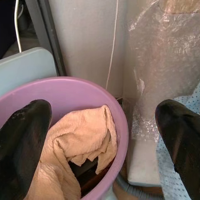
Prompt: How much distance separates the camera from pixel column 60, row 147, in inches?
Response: ~14.7 inches

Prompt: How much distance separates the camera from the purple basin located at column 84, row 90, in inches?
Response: ~16.5 inches

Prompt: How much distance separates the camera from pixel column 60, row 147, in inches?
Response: ~14.8 inches

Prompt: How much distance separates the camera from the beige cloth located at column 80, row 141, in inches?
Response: ~15.0 inches

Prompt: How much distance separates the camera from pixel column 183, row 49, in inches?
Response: ~9.7 inches

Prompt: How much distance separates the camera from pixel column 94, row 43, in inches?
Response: ~32.3 inches

